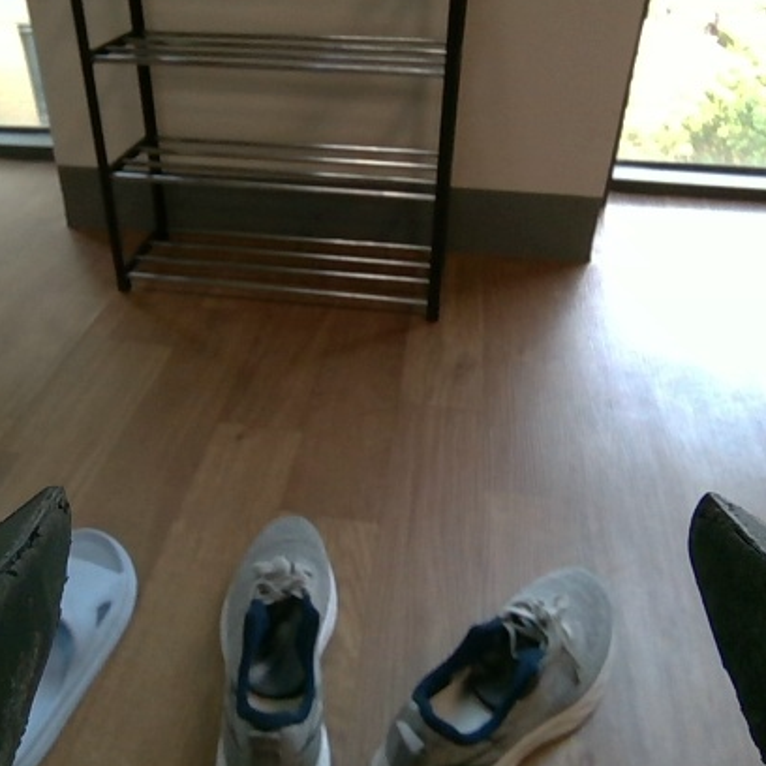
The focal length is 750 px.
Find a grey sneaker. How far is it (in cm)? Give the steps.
Location: (520, 682)
Edge pixels: (457, 648), (534, 748)
Apparent size = √((534 - 457)² + (748 - 648)²) = 126 px
Real size ≈ 9.6 cm
Depth = focal length · real size / apparent size = 750 · 9.6 / 126 = 57.1 cm
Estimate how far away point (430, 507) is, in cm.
79.3
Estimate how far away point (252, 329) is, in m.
1.085
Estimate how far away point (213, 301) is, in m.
1.151
